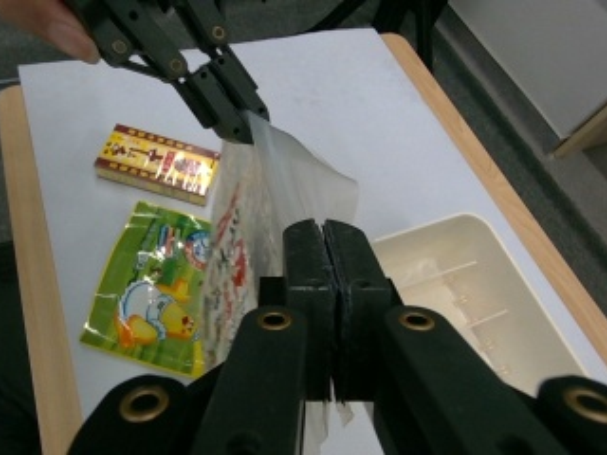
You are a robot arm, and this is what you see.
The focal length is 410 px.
Compare the surface at <488, 99> with the surface at <579, 80>: which one is closer to the camera?
The surface at <579, 80>
In the actual world, the surface at <342, 309> is how far from the surface at <579, 80> (cm)? Roughly is fine.
160 centimetres
Of the surface at <46, 184> and the surface at <346, 287>, which is a longer way from the camera?
The surface at <46, 184>
